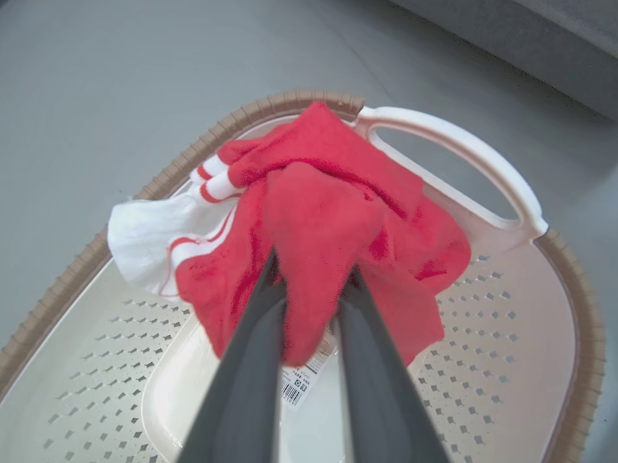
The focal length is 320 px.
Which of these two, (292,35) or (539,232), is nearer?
(539,232)

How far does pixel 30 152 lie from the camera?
0.339m

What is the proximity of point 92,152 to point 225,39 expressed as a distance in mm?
202

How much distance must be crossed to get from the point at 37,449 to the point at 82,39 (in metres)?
0.423

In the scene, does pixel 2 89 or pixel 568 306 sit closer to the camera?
pixel 568 306

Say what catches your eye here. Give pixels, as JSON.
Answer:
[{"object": "red clothing", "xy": [323, 193]}]

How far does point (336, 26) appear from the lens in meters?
0.383

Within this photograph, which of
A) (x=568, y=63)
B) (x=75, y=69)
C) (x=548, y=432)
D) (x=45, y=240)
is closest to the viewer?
(x=548, y=432)

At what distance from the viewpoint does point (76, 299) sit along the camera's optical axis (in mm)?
180

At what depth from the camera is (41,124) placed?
1.137 ft

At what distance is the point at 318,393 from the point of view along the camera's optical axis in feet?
0.870

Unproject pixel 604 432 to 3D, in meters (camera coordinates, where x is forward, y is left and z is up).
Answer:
(0.278, -0.276, -0.190)

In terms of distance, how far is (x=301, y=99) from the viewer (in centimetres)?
17.6

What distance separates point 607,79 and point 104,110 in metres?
0.495

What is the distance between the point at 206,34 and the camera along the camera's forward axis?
0.378m

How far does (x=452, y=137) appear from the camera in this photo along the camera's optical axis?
146 mm

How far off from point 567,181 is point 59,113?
56.9 cm

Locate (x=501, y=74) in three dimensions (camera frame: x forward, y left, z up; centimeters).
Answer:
(35.6, -22.7, 18.5)
